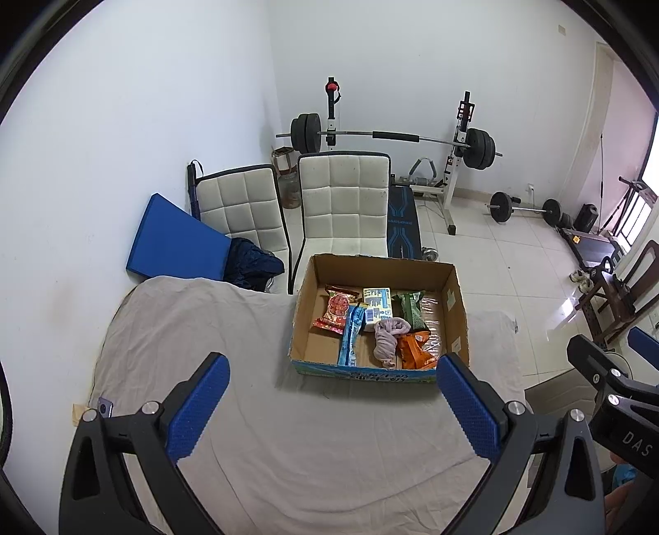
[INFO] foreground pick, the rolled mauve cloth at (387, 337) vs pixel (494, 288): the rolled mauve cloth at (387, 337)
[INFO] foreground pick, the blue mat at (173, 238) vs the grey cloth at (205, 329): the grey cloth
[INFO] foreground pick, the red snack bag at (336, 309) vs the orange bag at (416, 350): the orange bag
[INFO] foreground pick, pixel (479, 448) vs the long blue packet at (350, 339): pixel (479, 448)
